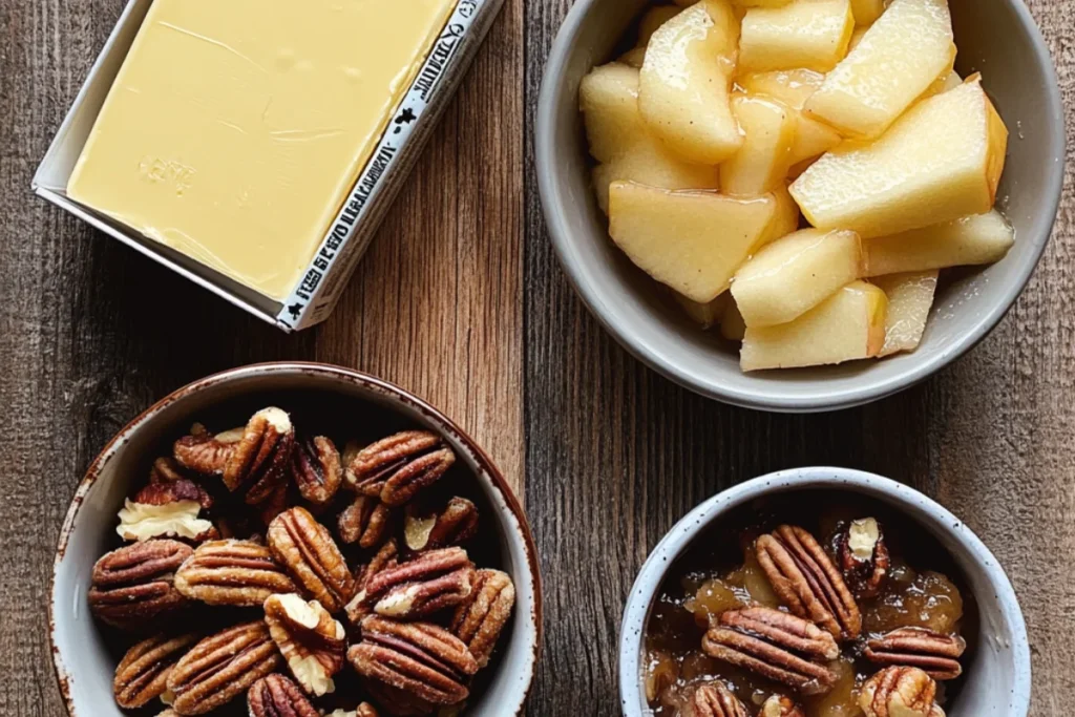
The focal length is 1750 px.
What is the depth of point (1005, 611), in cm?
41.2
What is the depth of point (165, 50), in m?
0.424
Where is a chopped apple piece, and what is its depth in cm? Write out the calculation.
Location: (911, 168)
Edges: (804, 213), (1006, 129)
Size in the image = √((1006 − 804)² + (213 − 129)²) = 219 px
Real size ≈ 5.1 cm
Depth = focal length × real size ÷ size in the image = 1750 × 5.1 ÷ 219 = 40.8 cm
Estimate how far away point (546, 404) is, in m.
0.462
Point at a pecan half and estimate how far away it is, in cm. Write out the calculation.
Location: (775, 647)
Edges: (711, 628), (836, 674)
Size in the image = √((836 − 711)² + (674 − 628)²) = 133 px
Real size ≈ 3.1 cm
Depth = focal length × real size ÷ size in the image = 1750 × 3.1 ÷ 133 = 40.8 cm
